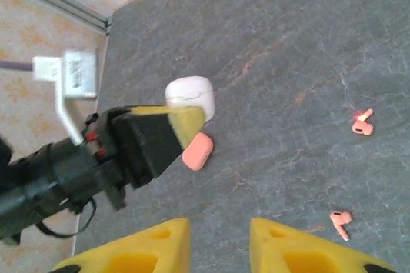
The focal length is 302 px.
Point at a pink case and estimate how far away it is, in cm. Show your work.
Pixel: (198, 151)
Endpoints: (187, 166), (210, 137)
Apparent size = √((210 - 187)² + (166 - 137)²) = 37 px
Real size ≈ 5.9 cm
Distance from the camera = focal length × real size / apparent size = 302 × 5.9 / 37 = 48.2 cm
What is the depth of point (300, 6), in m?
0.45
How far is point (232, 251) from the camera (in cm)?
42.4
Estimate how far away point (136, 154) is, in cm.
25.4
